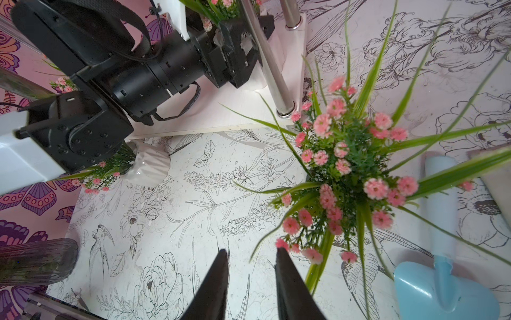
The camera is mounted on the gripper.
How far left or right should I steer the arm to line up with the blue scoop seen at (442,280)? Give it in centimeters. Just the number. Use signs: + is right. +18.4
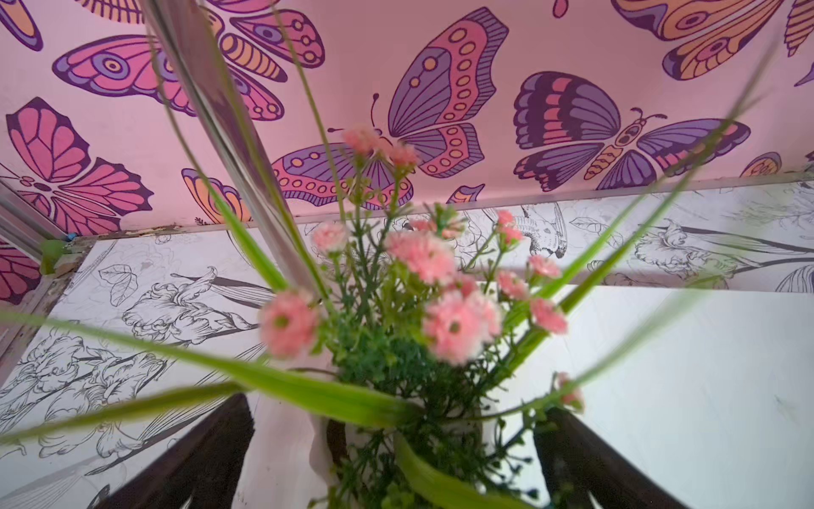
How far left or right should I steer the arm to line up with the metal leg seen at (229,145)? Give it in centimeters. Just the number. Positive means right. -7.6
